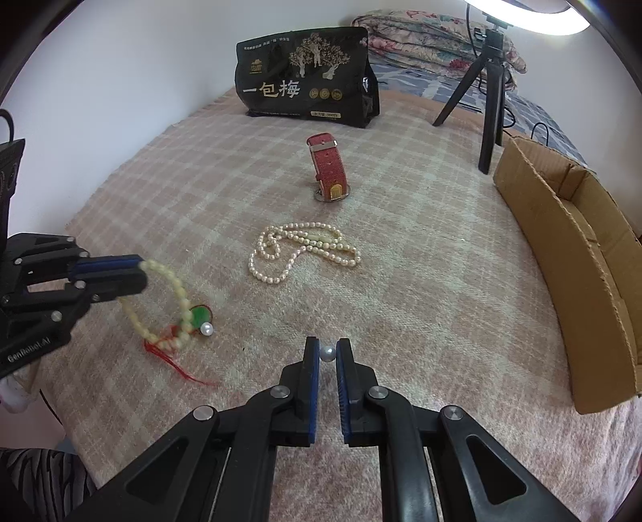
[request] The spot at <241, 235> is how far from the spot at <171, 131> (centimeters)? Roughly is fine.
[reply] ~42 centimeters.
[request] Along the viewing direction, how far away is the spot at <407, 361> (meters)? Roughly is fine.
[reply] ~0.13 meters.
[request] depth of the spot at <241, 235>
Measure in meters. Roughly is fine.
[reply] ~0.19 meters.
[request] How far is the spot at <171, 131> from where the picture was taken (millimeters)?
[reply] ~380 millimeters.
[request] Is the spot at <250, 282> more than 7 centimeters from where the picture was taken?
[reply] Yes.
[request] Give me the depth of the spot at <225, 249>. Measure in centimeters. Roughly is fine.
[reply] ~19 centimeters.
